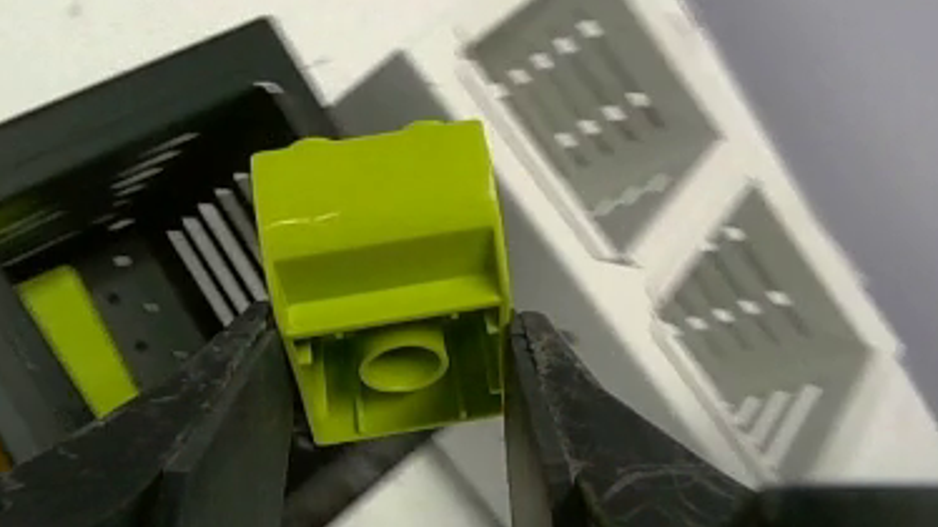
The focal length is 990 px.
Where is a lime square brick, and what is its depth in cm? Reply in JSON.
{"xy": [379, 224], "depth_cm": 12.8}
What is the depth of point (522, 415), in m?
0.113
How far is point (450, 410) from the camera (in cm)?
15.2
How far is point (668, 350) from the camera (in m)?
0.278
